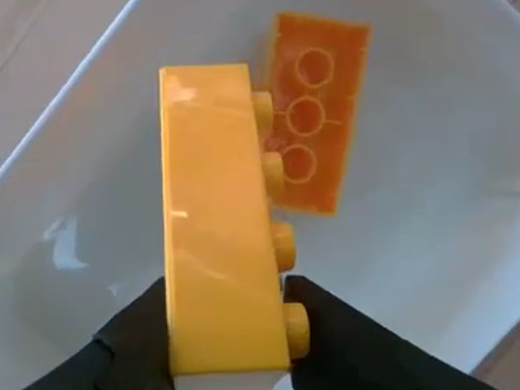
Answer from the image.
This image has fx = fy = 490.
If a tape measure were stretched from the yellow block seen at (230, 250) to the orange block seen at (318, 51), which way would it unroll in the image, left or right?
Right
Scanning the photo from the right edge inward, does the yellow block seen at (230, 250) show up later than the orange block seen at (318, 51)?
Yes
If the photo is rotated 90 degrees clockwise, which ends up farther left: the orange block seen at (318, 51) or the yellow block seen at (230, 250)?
The yellow block
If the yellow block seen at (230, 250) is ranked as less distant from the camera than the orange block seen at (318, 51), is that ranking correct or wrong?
Correct
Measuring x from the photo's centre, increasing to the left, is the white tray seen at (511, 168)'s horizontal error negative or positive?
Negative
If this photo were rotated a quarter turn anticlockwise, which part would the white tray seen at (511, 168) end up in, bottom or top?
Top
